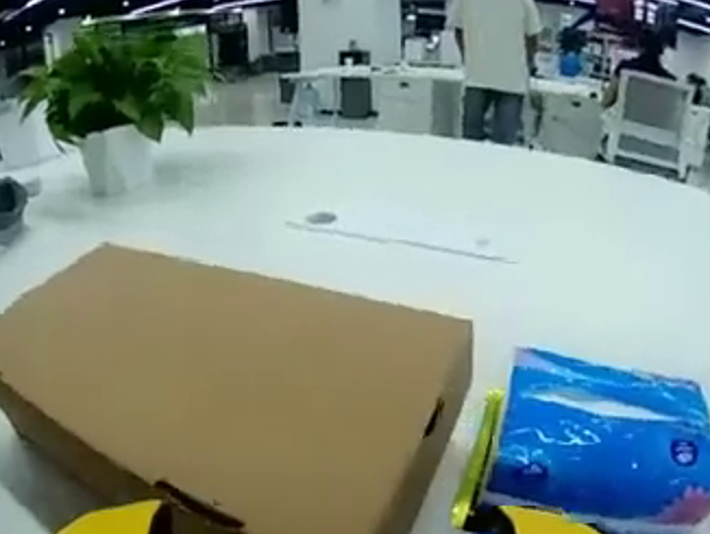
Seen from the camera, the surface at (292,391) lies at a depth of 7.5 in.
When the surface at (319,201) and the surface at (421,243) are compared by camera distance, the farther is the surface at (319,201).
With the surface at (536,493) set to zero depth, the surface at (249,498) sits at -2.2 in.
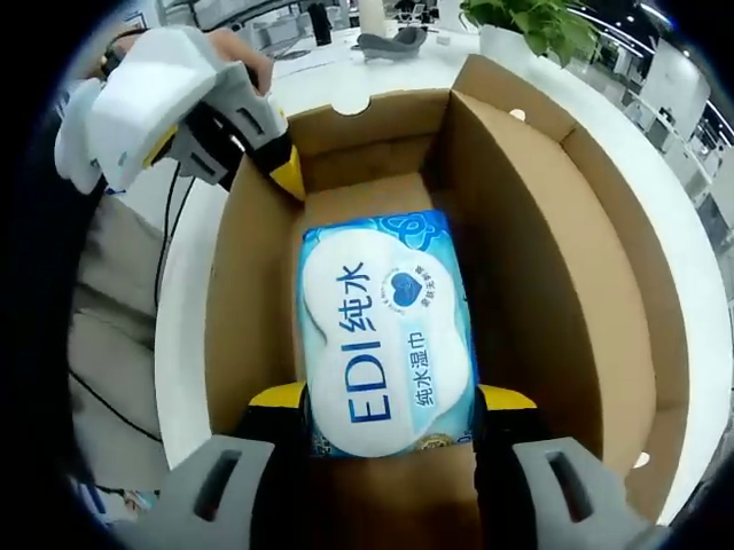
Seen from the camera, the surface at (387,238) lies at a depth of 4.7 in.
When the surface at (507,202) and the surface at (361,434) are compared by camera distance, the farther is the surface at (507,202).
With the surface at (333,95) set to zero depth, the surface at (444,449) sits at -7.5 in.
